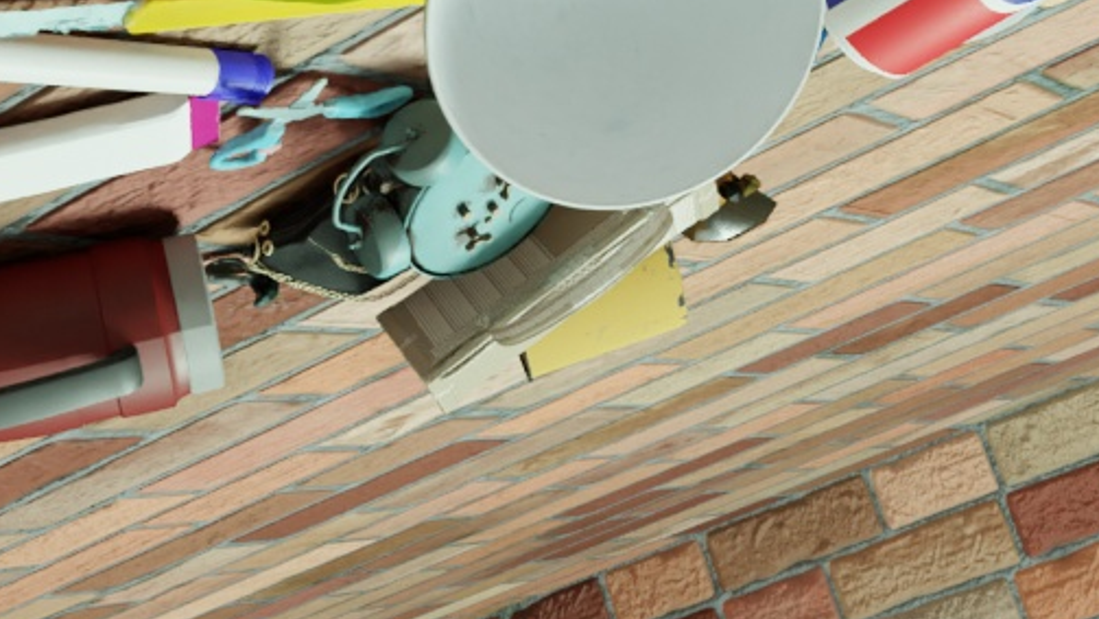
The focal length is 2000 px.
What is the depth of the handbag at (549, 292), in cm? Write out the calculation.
Opposite edges: (377, 320), (720, 192)
Actual span ≈ 17.2 cm
Apparent span = √((720 - 377)² + (320 - 192)²) = 366 px
Depth = focal length · actual span / apparent span = 2000 · 17.2 / 366 = 94.0 cm
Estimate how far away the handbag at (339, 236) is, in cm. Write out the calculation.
Opposite edges: (249, 272), (395, 177)
Actual span ≈ 8.7 cm
Apparent span = √((395 - 249)² + (272 - 177)²) = 174 px
Depth = focal length · actual span / apparent span = 2000 · 8.7 / 174 = 100.0 cm
